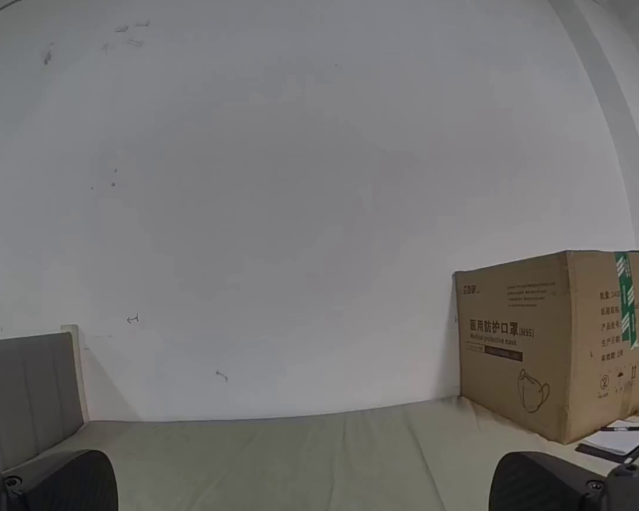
[INFO] camera range to the point at [225, 361]: 1.12 m.
[INFO] z offset the point at [138, 221] from the point at [434, 473]: 0.55 m.
[INFO] the point at [161, 309] camera depth: 1.12 m.
[INFO] closer one (the point at [473, 43], the point at [420, 396]): The point at [420, 396].
[INFO] lens-to-point at [401, 382] distance: 1.18 m.
